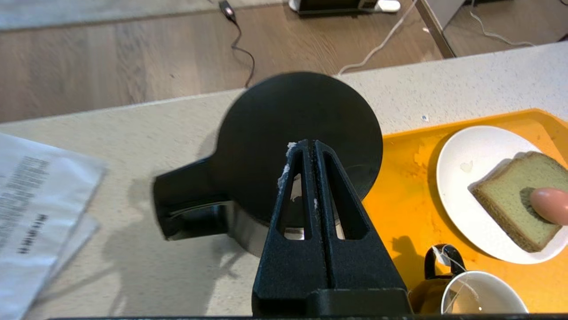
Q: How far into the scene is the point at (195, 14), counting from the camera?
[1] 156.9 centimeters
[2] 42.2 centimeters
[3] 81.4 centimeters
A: [1] 156.9 centimeters
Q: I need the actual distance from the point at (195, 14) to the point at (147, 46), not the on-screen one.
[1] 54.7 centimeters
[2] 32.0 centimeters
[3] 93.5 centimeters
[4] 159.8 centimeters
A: [2] 32.0 centimeters
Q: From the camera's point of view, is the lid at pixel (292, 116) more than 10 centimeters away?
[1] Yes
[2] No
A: [1] Yes
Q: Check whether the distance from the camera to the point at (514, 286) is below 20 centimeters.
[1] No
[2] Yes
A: [1] No
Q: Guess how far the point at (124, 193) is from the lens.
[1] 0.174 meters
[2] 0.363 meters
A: [2] 0.363 meters
